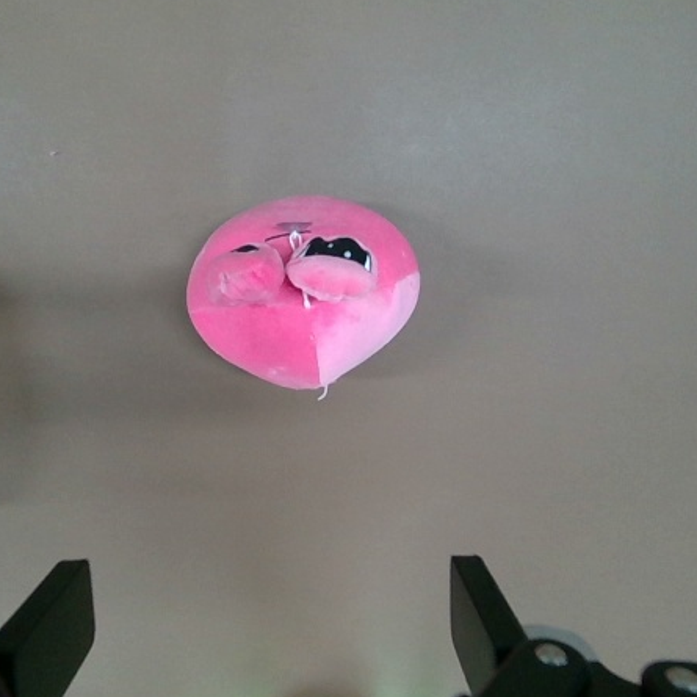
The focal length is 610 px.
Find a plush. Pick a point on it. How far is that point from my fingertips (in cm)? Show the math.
Where the fingertips would meet: at (272, 566), depth ≈ 16.4 cm
Plush: at (303, 284), depth ≈ 38.4 cm
Ahead = object depth - fingertip depth = 38.4 - 16.4 = 22.0 cm
Right of the fingertips ≈ 0.5 cm
Down from the fingertips ≈ -9.8 cm
Total distance = sqrt(ahead^2 + right^2 + down^2) = sqrt(22.0^2 + 0.5^2 + (-9.8)^2) = 24.1 cm
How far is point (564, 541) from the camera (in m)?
0.61
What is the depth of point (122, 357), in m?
0.58
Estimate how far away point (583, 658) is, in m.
0.10
